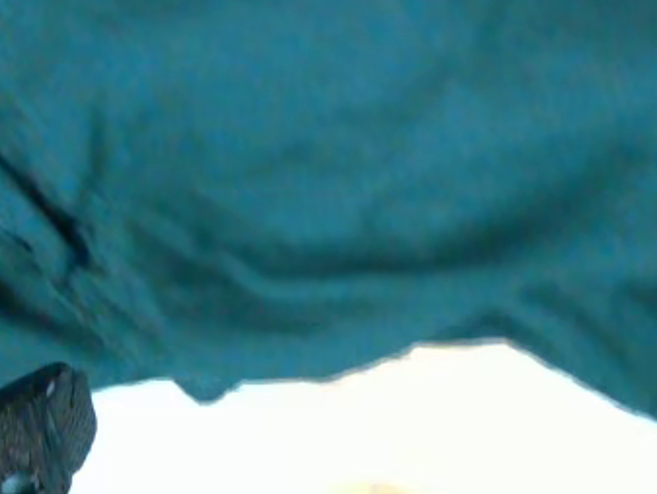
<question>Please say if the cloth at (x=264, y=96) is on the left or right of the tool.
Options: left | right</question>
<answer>left</answer>
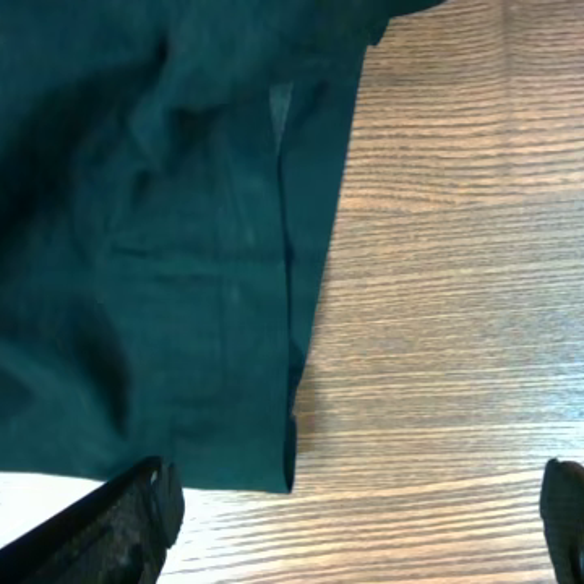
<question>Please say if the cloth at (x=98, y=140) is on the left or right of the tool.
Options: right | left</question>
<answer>left</answer>
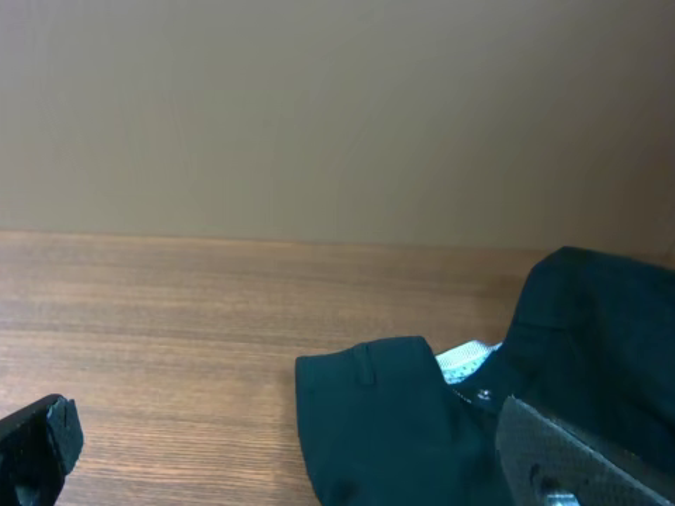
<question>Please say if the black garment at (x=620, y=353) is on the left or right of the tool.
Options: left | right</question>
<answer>right</answer>
